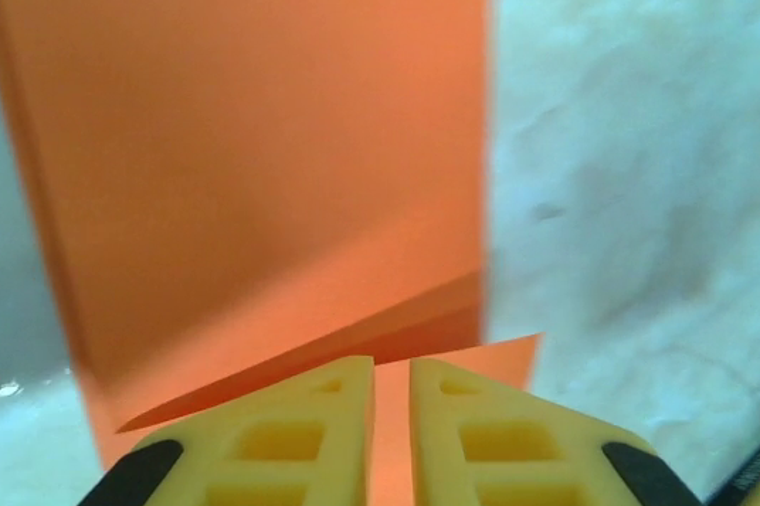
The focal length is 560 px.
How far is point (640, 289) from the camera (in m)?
0.206
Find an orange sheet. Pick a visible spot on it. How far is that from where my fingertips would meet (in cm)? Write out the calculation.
Where the fingertips would meet: pixel (394, 384), depth ~ 9.4 cm
Orange sheet: pixel (236, 23), depth ~ 9.8 cm
Ahead = object depth - fingertip depth = 9.8 - 9.4 = 0.4 cm
Right of the fingertips ~ -2.8 cm
Down from the fingertips ~ -6.2 cm
Straight-line distance = sqrt(ahead**2 + right**2 + down**2) = sqrt(0.4**2 + (-2.8)**2 + (-6.2)**2) = 6.8 cm
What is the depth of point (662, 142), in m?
0.190
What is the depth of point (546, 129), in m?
0.154
